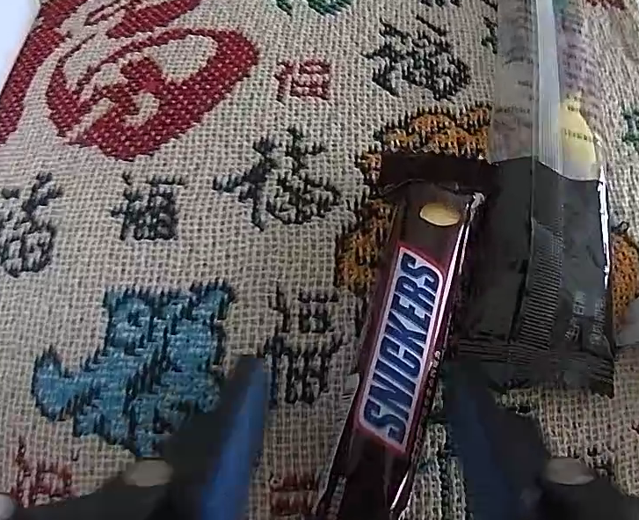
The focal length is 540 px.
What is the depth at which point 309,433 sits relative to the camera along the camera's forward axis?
0.12m

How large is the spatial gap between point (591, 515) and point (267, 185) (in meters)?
0.12

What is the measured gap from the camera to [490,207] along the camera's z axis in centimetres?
13.7

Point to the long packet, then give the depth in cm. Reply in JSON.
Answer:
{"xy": [546, 190], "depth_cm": 13.5}

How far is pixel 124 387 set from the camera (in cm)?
12.8

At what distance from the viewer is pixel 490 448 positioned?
0.08m

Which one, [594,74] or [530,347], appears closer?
[530,347]

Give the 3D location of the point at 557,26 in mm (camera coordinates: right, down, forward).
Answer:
(83, -81, 164)

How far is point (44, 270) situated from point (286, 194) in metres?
0.07

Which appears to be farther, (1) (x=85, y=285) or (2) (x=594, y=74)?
(2) (x=594, y=74)

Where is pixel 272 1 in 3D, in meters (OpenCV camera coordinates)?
(-0.018, -0.095, 0.184)

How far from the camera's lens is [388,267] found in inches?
4.89

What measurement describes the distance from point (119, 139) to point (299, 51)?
0.07 meters

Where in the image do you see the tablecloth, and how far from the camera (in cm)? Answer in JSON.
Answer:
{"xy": [190, 155], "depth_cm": 15.5}

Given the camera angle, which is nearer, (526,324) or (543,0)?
(526,324)

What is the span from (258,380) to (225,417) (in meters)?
0.02

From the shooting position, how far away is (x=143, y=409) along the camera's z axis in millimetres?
126

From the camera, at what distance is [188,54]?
6.77 inches

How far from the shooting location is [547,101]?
0.15m
